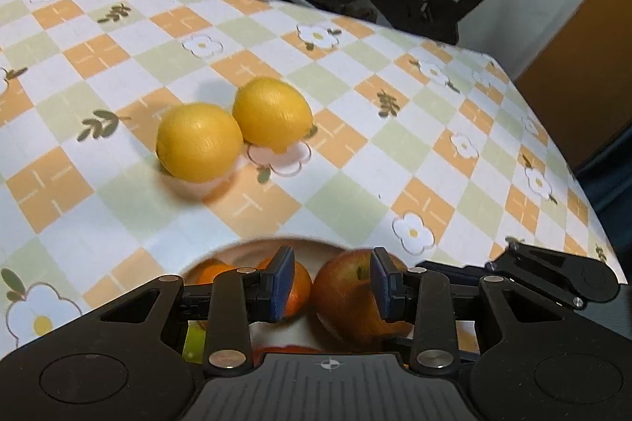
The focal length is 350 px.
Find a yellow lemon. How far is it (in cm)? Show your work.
Pixel: (200, 141)
Endpoints: (191, 182), (206, 103)
Apparent size = √((206 - 191)² + (182 - 103)²) = 80 px
Actual size ≈ 5.4 cm
Depth = focal length · actual size / apparent size = 350 · 5.4 / 80 = 23.6 cm
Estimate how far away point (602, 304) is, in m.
0.160
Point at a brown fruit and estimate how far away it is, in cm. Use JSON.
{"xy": [344, 305], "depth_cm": 15.2}
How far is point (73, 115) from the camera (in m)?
0.231
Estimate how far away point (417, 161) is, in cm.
35.6
